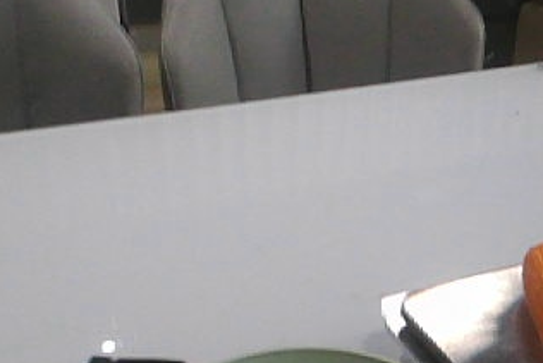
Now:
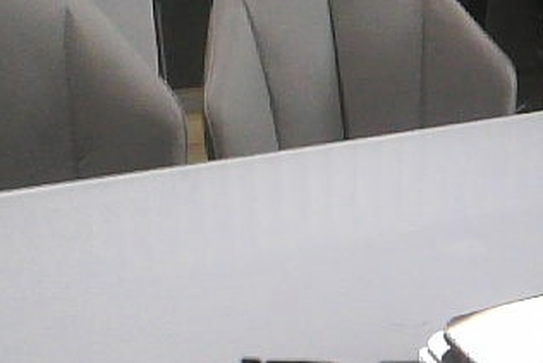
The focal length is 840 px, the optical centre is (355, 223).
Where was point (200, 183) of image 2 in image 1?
[156, 135]
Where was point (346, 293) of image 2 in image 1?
[303, 258]
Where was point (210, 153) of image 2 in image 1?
[168, 100]
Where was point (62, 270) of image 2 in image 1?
[7, 228]
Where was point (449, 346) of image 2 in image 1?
[405, 322]
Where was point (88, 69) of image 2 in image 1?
[38, 8]
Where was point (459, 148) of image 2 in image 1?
[424, 104]
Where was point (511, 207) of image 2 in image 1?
[474, 169]
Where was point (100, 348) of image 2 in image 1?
[46, 314]
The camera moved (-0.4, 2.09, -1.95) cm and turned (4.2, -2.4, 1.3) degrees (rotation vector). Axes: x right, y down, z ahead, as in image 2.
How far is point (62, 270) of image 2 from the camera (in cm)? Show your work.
Same point in image 1: (7, 228)
Lens distortion: small
Corrected for the turn = (7, 228) rotated by (-4.2, 2.4, -1.3) degrees = (47, 297)
Parallax in y = 297 - 270 = 27 px
Pixels from centre = 297 - 223 = 74 px
Depth = (focal length · move down - pixels from centre · move ahead) / parallax = (840 · 2.09 - 74 · (-1.95)) / 27 = (1755.6 - (-144.3)) / 27 = 1899.9 / 27 = 70.4 cm
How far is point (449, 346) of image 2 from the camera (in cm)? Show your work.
Same point in image 1: (405, 322)
Lens distortion: small
Corrected for the turn = (405, 322) rotated by (-4.2, 2.4, -1.3) degrees = (444, 384)
Parallax in y = 384 - 346 = 38 px
Pixels from centre = 384 - 223 = 161 px
Depth = (focal length · move down - pixels from centre · move ahead) / parallax = (840 · 2.09 - 161 · (-1.95)) / 38 = (1755.6 - (-313.95)) / 38 = 2069.55 / 38 = 54.5 cm
